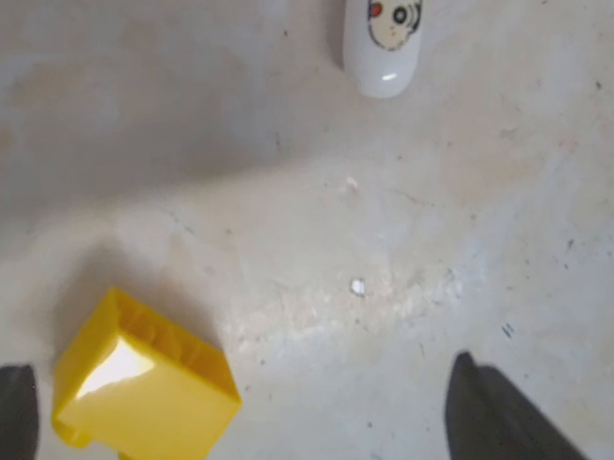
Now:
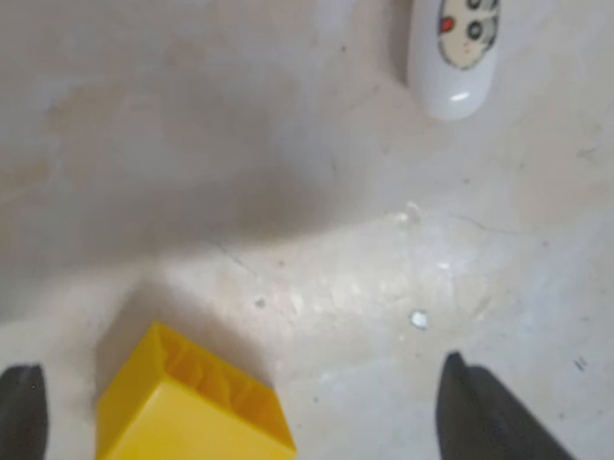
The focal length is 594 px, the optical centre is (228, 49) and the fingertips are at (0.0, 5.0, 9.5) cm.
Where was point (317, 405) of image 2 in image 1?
[264, 367]
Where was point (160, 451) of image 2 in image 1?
[115, 406]
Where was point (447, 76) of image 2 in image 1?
[377, 57]
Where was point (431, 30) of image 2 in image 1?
[362, 15]
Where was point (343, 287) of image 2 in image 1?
[287, 256]
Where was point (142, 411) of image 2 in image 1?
[98, 367]
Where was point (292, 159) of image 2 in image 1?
[239, 134]
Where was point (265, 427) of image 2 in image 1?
[212, 382]
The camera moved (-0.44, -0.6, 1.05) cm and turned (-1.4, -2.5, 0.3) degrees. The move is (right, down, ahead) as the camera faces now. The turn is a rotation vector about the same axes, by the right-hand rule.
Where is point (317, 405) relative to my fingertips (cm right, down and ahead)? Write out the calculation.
In image 1: (264, 367)
Lens distortion: small
Corrected for the turn = (264, 367) rotated by (1.4, 2.5, -0.3) degrees = (291, 349)
Parallax in y = 349 − 405 = -56 px
Pixels from centre = 349 − 49 = 300 px
Depth = (focal length × move down − pixels from centre × move ahead) / parallax = (594 × (-0.6) − 300 × 1.05) / (-56) = (-356.4 − 315) / (-56) = -671.4 / (-56) = 12.0 cm
Right of the camera ≈ 1.8 cm
Down from the camera ≈ 6.7 cm
Offset = (right, down, depth) − fingertips = (1.8, 6.7, 12.0) − (0.0, 5.0, 9.5) = (1.8, 1.7, 2.5) cm
If I closed now, would that point be between the fingertips? no
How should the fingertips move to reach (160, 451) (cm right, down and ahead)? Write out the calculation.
In image 1: (115, 406)
Lens distortion: small
Corrected for the turn = (115, 406) rotated by (1.4, 2.5, -0.3) degrees = (145, 385)
Parallax in y = 385 − 451 = -66 px
Pixels from centre = 385 − 49 = 336 px
Depth = (focal length × move down − pixels from centre × move ahead) / parallax = (594 × (-0.6) − 336 × 1.05) / (-66) = (-356.4 − 352.8) / (-66) = -709.2 / (-66) = 10.7 cm
Right of the camera ≈ -1.2 cm
Down from the camera ≈ 6.8 cm
Offset = (right, down, depth) − fingertips = (-1.2, 6.8, 10.7) − (0.0, 5.0, 9.5) = (-1.2, 1.8, 1.2) cm
If I closed now, would that point be between the fingertips? no
